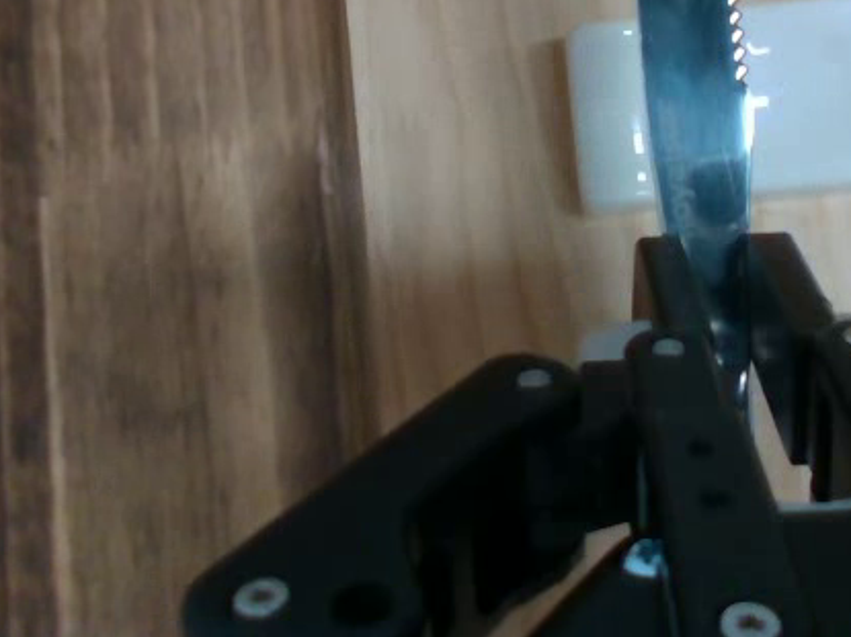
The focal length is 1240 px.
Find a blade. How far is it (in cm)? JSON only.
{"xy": [692, 37], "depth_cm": 19.3}
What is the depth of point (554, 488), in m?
0.140
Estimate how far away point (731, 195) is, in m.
0.194
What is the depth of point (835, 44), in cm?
27.4
